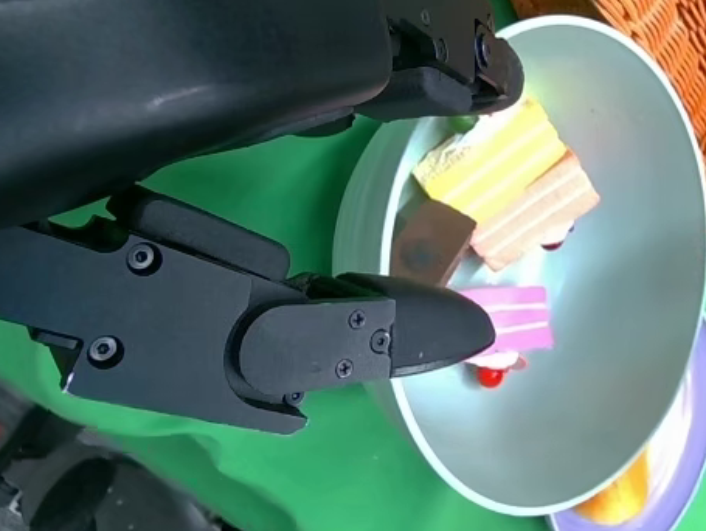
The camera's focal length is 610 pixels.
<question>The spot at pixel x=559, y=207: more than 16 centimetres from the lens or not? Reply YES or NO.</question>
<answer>YES</answer>
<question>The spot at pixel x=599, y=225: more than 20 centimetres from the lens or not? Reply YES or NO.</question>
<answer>YES</answer>
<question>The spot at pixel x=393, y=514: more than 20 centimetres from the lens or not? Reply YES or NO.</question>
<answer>YES</answer>
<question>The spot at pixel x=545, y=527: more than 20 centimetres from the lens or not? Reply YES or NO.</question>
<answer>YES</answer>
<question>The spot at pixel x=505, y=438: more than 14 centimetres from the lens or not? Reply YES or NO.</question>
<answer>YES</answer>
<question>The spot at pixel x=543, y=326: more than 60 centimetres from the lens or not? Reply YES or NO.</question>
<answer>NO</answer>
